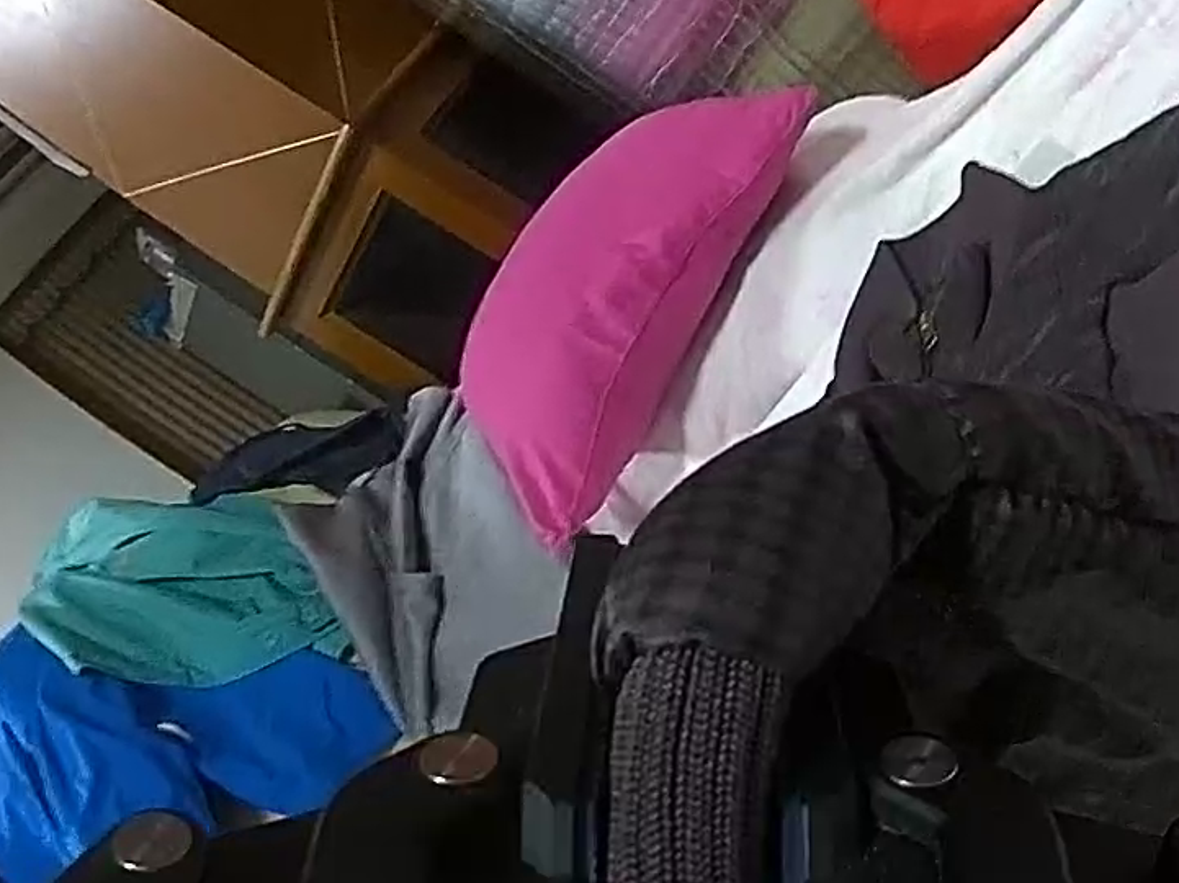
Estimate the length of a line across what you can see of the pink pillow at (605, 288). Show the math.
True size ≈ 35.3 cm
Edge pixels: (505, 475), (706, 100)
Size in pixels = sqrt((706 - 505)^2 + (475 - 100)^2) = 425 px
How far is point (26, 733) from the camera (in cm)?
85.7
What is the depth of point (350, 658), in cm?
100.0
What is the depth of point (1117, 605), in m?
0.121
